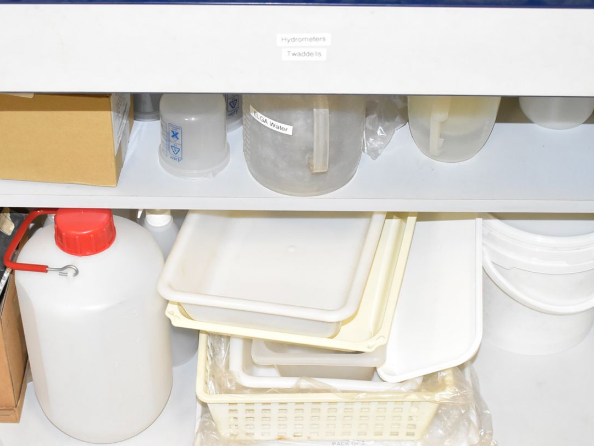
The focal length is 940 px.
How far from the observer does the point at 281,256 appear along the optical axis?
133cm

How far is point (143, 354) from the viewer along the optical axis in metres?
1.30

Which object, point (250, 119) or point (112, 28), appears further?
point (250, 119)

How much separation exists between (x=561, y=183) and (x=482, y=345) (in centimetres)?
42

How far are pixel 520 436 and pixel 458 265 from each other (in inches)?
10.7

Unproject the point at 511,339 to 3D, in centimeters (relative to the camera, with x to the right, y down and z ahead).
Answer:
(34, 19, 151)

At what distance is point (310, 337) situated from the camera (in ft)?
3.97

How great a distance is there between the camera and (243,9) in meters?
0.90

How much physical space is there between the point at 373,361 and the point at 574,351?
408 millimetres

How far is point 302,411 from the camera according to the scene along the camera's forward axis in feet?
4.32

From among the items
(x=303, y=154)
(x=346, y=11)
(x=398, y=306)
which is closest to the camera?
(x=346, y=11)

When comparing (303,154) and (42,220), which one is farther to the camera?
(42,220)

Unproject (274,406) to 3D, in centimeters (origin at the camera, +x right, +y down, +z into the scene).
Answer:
(-3, 25, 129)

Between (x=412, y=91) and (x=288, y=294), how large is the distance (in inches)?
16.1

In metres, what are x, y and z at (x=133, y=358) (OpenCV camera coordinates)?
(-0.23, 0.19, 1.29)

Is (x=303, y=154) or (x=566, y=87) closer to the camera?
(x=566, y=87)

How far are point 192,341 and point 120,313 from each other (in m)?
0.29

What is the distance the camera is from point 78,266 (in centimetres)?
121

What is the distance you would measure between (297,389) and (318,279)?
154 mm

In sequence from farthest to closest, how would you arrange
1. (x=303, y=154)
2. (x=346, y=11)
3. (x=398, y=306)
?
(x=398, y=306), (x=303, y=154), (x=346, y=11)

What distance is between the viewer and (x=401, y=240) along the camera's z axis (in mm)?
1386

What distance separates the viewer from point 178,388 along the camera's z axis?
1.46 meters

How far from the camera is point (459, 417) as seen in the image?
1.39 meters
